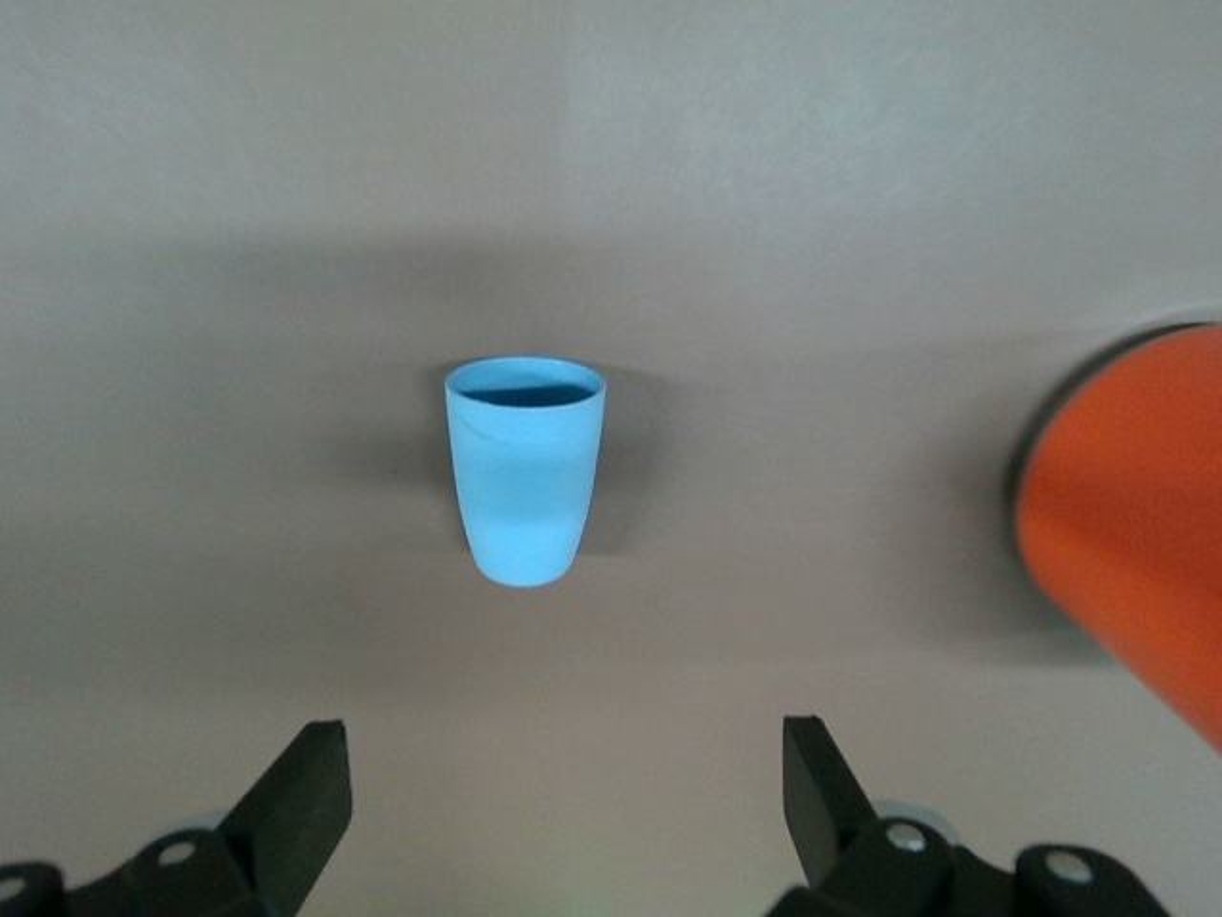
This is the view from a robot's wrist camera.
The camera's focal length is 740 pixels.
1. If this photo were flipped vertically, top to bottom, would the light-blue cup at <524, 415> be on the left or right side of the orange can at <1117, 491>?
Left
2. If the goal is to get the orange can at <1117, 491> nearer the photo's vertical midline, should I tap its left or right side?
Right
